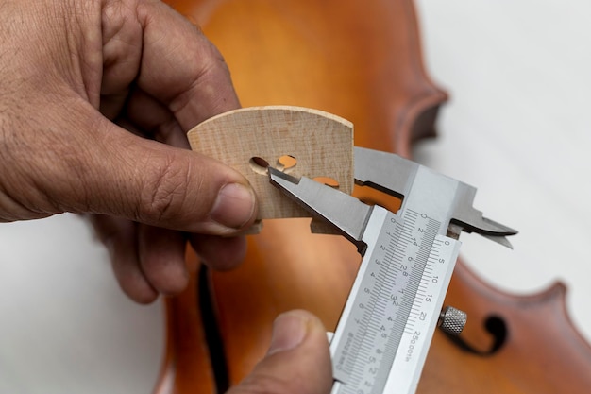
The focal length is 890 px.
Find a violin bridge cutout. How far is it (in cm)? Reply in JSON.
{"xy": [279, 151], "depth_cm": 26.8}
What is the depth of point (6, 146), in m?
0.252
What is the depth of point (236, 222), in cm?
27.9
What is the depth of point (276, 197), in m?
0.282
